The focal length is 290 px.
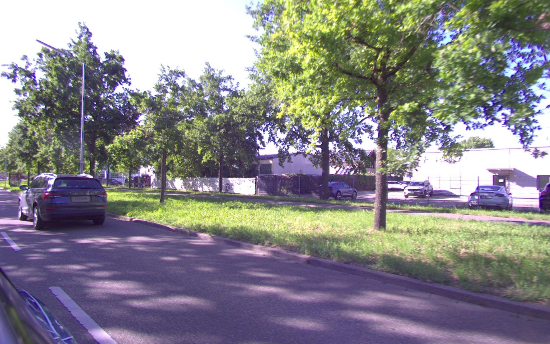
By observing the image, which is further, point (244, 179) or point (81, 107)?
point (244, 179)

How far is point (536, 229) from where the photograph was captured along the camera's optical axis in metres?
7.41

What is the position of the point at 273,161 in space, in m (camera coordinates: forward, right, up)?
(33.86, 0.34, 1.13)

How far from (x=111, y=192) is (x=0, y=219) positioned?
6.10 metres

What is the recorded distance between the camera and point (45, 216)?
749 centimetres

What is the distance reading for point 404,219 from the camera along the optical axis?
852 cm

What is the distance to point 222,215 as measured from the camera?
10269 millimetres

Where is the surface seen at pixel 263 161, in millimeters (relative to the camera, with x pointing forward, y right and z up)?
(34807, -859, 1152)

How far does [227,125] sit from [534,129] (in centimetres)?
1542

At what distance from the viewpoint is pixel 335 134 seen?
66.3 ft

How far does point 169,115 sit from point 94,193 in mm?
8957

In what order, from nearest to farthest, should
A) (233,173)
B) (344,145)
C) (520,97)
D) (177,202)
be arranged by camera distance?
(520,97)
(177,202)
(344,145)
(233,173)

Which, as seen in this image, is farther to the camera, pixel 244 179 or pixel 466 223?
pixel 244 179

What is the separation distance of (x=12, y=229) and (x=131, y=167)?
3930 cm

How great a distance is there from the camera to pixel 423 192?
88.2 feet

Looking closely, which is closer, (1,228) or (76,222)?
(76,222)

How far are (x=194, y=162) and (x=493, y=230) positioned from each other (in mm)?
32383

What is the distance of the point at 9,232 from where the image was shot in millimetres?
7808

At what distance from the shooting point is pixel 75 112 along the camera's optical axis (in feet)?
72.2

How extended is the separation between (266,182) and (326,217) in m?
20.3

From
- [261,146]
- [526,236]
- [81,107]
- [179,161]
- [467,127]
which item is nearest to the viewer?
[467,127]

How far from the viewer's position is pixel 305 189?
3203 cm

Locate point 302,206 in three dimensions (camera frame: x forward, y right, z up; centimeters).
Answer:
(1471, 163, -176)
